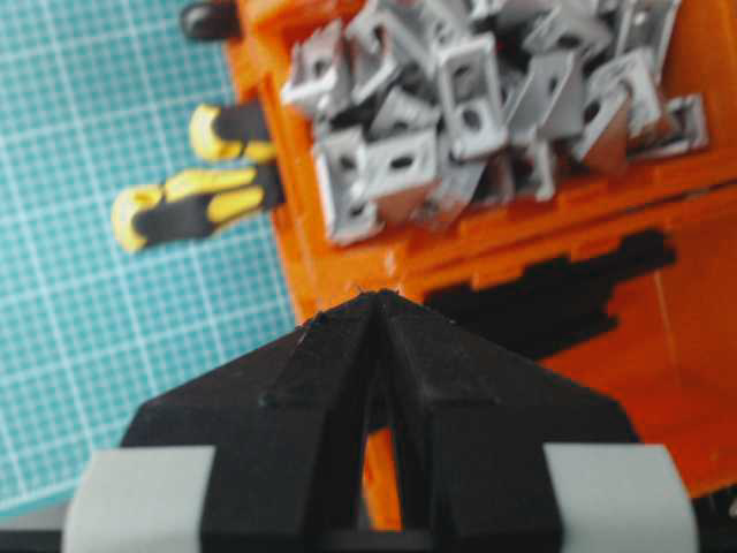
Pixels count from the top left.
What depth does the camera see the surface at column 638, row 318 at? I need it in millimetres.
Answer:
about 352 millimetres
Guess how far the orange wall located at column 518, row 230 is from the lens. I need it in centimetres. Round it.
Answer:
about 26 centimetres
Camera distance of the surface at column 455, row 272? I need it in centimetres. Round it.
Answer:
about 25 centimetres
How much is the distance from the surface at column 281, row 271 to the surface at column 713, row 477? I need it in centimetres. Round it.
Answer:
about 31 centimetres
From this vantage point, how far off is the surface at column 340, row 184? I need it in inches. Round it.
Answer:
about 11 inches
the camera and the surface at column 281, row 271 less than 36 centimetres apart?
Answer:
no
